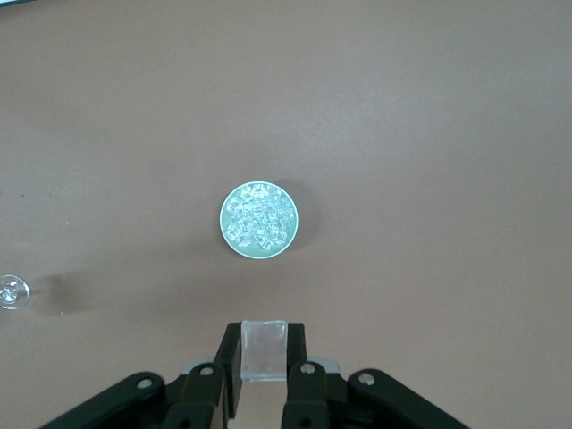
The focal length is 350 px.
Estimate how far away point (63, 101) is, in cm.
61.9
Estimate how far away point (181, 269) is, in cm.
65.8
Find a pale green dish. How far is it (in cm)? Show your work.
Location: (224, 221)
Opposite edges: (220, 220), (298, 220)
Size in the image = 298 - 220 = 78 px
Actual size ≈ 13.6 cm
Depth = focal length × actual size / size in the image = 350 × 13.6 / 78 = 61.0 cm
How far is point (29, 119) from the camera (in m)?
0.623
